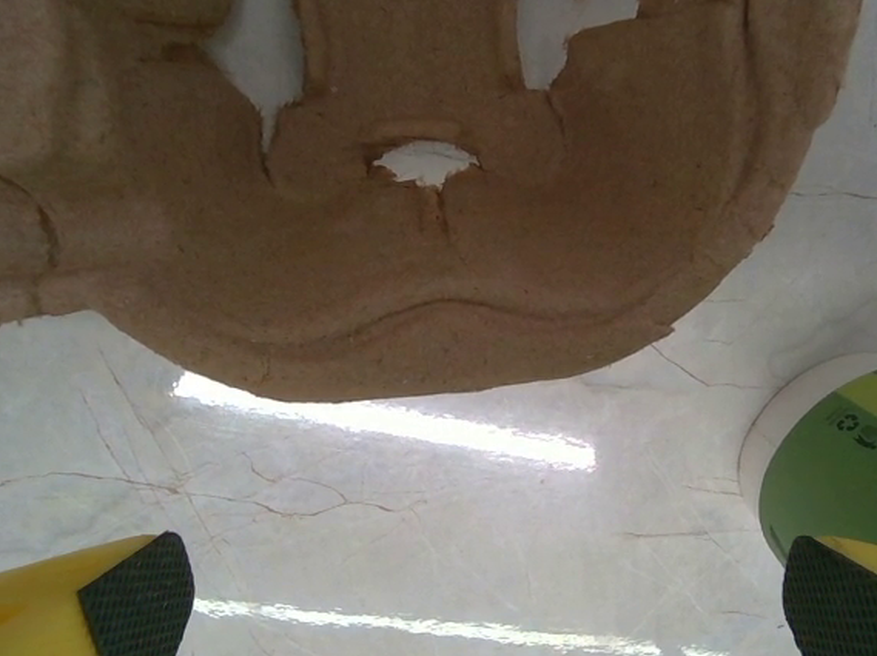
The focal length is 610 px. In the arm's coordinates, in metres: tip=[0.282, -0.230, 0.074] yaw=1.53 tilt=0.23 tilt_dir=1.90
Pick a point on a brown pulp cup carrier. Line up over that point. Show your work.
Brown pulp cup carrier: pixel (413, 216)
Where the gripper would land: (433, 402)
Gap right in the image ≈ -0.005 m
Gap up in the image ≈ 0.049 m
Image right, in the arm's axes = (cos(yaw), sin(yaw)) = (cos(1.53), sin(1.53)) = (0.041, 0.999)
Image up, in the arm's axes = (-sin(yaw), cos(yaw)) = (-0.999, 0.041)
Move = gap right × image right + gap up × image up = -0.005 × (0.041, 0.999) + 0.049 × (-0.999, 0.041) = (-0.049, -0.003) m
New position = tip + move = (0.282, -0.230) + (-0.049, -0.003) = (0.233, -0.233) m
Distance to move = √((-0.049)² + (-0.003)²) = 0.049 m
Lined up before moving (within 0.02 m)? 0.049 ≥ 0.02, so no
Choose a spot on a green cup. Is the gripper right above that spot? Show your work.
Green cup: pixel (870, 462)
Where the gripper would land: (433, 402)
Gap right in the image ≈ 0.088 m
Gap up in the image ≈ -0.005 m
Image right, in the arm's axes = (cos(yaw), sin(yaw)) = (cos(1.53), sin(1.53)) = (0.041, 0.999)
Image up, in the arm's axes = (-sin(yaw), cos(yaw)) = (-0.999, 0.041)
Move = gap right × image right + gap up × image up = 0.088 × (0.041, 0.999) + (-0.005) × (-0.999, 0.041) = (0.009, 0.088) m
New position = tip + move = (0.282, -0.230) + (0.009, 0.088) = (0.291, -0.142) m
Distance to move = √(0.009² + 0.088²) = 0.088 m
Lined up (within 0.02 m)? 0.088 ≥ 0.02, so no
